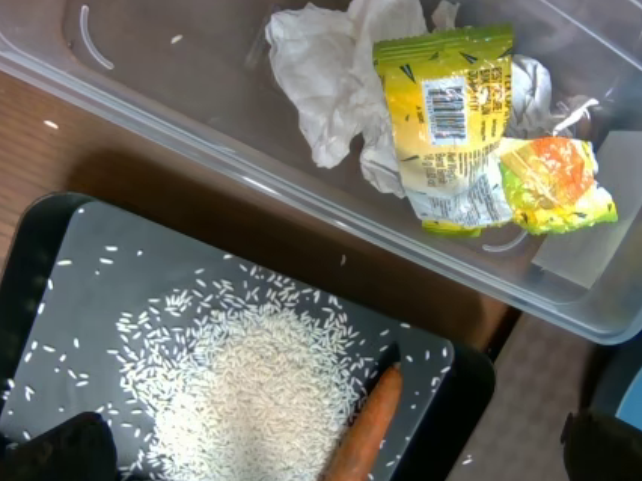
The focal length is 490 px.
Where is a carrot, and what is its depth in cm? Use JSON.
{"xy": [347, 475], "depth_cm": 31.2}
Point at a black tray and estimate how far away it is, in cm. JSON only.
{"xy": [71, 223], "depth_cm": 26.6}
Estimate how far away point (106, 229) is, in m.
0.270
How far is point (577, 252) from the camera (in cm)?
27.5
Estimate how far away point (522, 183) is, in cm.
25.9
